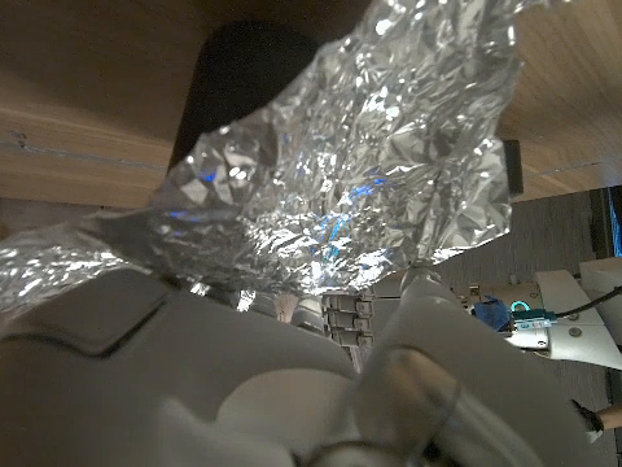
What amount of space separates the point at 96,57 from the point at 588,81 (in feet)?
1.079

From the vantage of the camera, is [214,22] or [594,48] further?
[594,48]

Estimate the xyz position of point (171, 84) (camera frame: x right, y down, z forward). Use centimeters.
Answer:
(-9.7, -9.5, 19.3)

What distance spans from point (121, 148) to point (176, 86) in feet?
0.446

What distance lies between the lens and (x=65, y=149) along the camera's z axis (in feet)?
0.902

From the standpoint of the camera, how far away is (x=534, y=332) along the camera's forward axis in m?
0.273

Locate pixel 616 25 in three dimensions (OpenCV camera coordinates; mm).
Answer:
(161, -103, 178)

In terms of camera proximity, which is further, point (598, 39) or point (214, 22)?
point (598, 39)

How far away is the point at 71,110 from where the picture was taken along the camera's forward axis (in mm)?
212

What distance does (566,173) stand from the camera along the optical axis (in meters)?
0.462

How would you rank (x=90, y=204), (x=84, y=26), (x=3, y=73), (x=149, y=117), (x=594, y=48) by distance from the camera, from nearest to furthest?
(x=84, y=26) → (x=3, y=73) → (x=594, y=48) → (x=149, y=117) → (x=90, y=204)

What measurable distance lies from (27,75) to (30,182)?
277 millimetres

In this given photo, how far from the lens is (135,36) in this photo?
0.499 ft

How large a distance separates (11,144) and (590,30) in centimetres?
45.3

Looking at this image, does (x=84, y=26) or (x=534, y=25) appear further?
(x=534, y=25)

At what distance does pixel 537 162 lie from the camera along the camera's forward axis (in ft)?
1.349

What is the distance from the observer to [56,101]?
7.84 inches

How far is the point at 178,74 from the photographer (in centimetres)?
18.4

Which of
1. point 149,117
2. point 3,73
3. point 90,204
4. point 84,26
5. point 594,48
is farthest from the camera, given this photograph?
point 90,204

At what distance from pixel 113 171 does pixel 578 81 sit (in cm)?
45.2

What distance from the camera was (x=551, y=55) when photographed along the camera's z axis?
198mm

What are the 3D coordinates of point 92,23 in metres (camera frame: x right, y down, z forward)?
(-0.114, -0.100, 0.141)

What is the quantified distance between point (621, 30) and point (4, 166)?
1.790 feet
